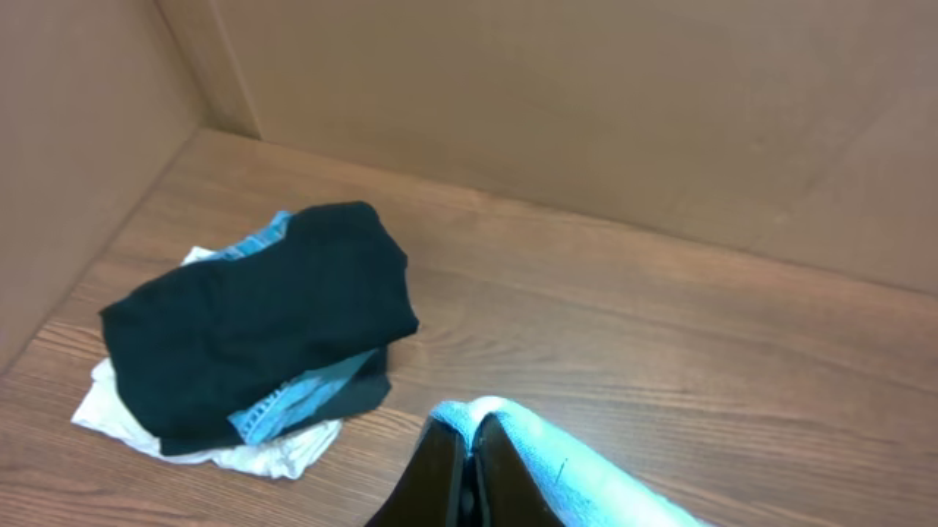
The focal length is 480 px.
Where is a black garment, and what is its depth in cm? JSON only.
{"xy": [223, 328], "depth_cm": 44.3}
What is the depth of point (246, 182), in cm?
75.2
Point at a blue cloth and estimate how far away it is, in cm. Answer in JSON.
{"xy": [295, 401], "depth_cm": 46.7}
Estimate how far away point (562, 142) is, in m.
0.667
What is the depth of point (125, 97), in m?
0.636
